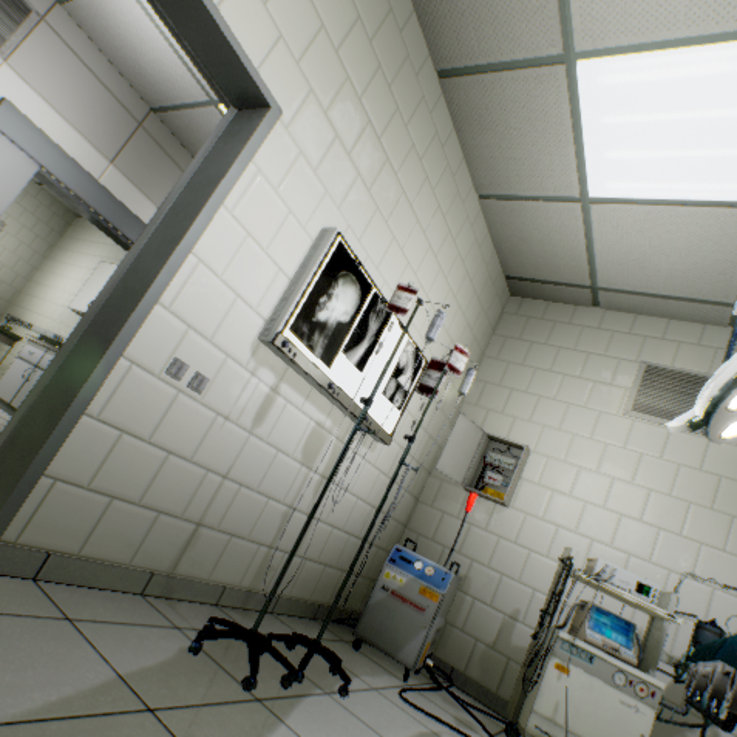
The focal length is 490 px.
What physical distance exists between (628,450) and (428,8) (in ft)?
10.6

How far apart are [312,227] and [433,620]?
7.81 feet

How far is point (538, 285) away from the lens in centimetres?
452

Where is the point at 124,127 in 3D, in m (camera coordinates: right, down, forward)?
(-2.30, -2.27, 4.77)

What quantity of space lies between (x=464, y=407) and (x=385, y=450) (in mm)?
1183

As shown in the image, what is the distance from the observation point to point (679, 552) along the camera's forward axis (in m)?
3.30

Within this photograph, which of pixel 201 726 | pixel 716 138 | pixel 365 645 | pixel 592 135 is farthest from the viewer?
pixel 365 645

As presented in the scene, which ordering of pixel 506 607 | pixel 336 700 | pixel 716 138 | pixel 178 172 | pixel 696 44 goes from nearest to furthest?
pixel 336 700
pixel 696 44
pixel 716 138
pixel 506 607
pixel 178 172

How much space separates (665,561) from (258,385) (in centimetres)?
296

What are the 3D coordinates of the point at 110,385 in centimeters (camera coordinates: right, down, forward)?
(-98, 7, 189)

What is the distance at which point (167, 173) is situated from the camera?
205 inches

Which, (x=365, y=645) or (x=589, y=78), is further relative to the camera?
(x=365, y=645)

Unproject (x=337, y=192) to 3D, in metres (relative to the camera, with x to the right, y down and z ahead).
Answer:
(-0.16, -0.92, 2.64)

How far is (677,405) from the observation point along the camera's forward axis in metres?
3.74

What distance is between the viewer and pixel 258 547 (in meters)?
2.76

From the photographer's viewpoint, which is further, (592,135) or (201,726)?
(592,135)

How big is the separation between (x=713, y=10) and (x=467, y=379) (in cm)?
194

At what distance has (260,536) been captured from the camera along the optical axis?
2.75m

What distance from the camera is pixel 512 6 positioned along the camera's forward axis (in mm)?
2565

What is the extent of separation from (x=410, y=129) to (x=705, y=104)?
153 centimetres

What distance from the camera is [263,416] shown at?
2.56m

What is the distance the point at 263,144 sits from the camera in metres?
2.21

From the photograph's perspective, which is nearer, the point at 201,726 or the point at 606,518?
the point at 201,726
